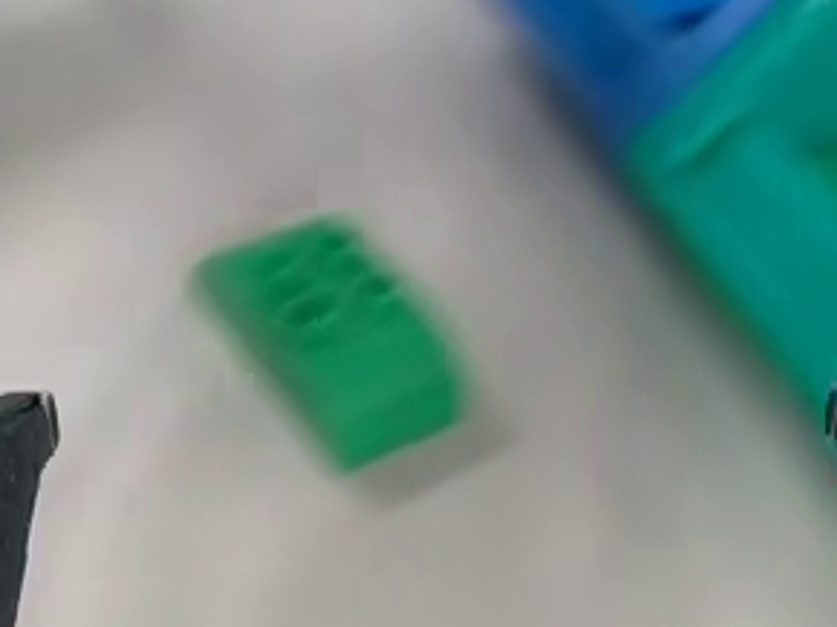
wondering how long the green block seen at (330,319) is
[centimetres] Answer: 5.6
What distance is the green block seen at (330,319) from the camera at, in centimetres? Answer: 23.8
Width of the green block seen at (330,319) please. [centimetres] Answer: 3.4
